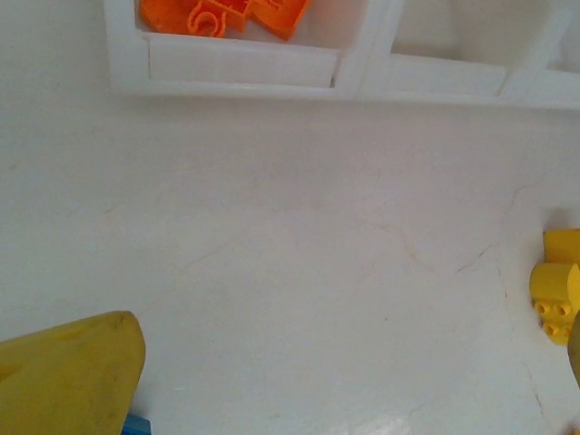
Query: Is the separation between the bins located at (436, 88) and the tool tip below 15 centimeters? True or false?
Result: false
